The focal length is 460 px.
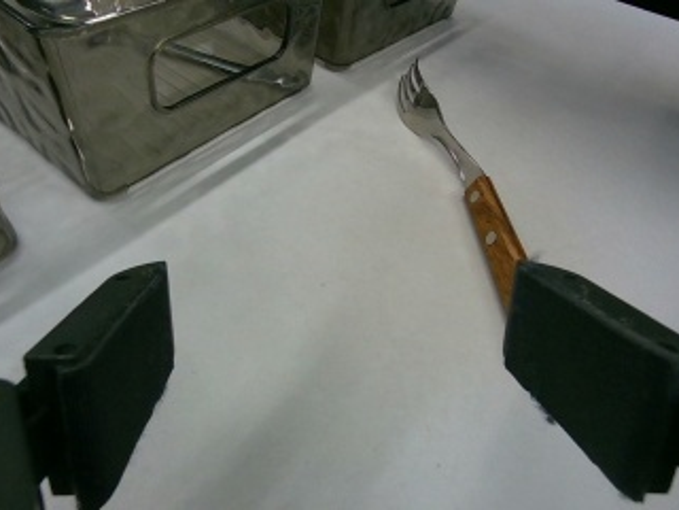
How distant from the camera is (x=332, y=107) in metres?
0.27

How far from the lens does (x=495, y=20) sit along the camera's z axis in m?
0.39

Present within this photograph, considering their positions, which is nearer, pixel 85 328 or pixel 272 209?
pixel 85 328

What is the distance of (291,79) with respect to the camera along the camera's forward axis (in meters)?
0.26

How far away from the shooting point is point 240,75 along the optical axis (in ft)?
0.72

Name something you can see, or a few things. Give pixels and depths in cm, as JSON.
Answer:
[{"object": "fork", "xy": [480, 192], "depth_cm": 22.5}]

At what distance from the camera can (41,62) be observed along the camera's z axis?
5.82 inches

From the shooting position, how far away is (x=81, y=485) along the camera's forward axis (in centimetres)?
6.4

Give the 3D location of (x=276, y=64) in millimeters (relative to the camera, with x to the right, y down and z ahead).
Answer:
(-33, -99, 237)

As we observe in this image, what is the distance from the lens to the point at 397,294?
0.637 feet

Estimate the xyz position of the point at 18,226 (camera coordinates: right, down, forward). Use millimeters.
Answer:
(-134, -12, 180)

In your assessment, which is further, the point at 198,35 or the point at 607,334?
the point at 198,35

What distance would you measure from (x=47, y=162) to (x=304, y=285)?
0.444 ft

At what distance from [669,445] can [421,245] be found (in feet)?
0.49

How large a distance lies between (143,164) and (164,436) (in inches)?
4.63

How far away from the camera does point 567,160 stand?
276mm

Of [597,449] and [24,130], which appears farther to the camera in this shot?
[24,130]

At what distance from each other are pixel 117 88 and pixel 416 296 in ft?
0.47
